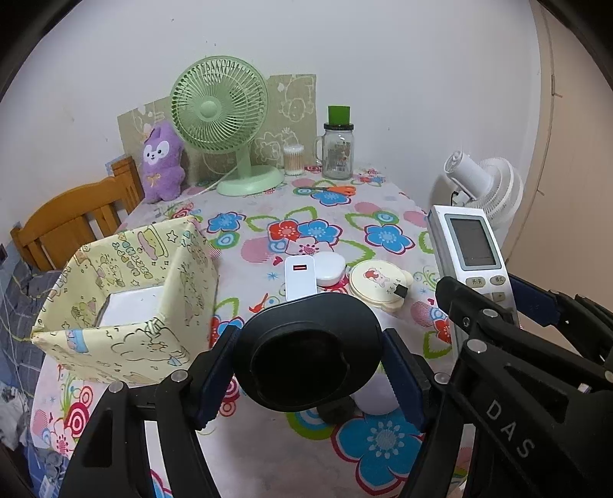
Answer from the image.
> Which is nearer in depth, the point at (360, 223) or the point at (460, 210)?
point at (460, 210)
> Give me the range from the camera to the point at (382, 271). Answer in mm. Leave out the unit.
288
> How far off is the point at (464, 121) from whoever took this picture in mm? Leave out the unit.
589
